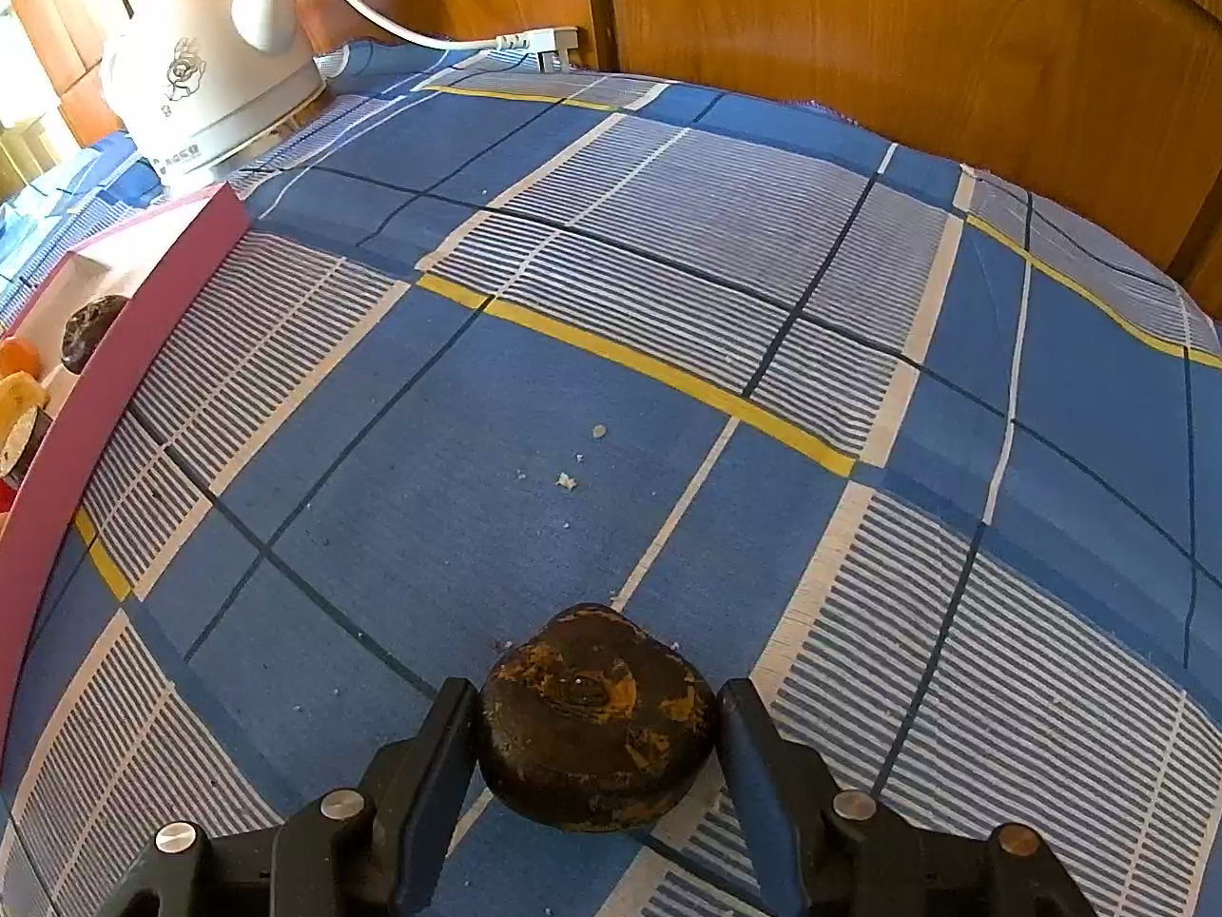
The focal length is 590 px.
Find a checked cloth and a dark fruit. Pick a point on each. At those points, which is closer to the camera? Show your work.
Checked cloth: at (797, 301), depth ~ 17.7 cm
Dark fruit: at (597, 714), depth ~ 10.5 cm
Depths: 10.5 < 17.7
Closer: dark fruit
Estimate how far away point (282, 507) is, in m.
0.160
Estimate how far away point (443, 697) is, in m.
0.107
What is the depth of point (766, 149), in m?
0.219
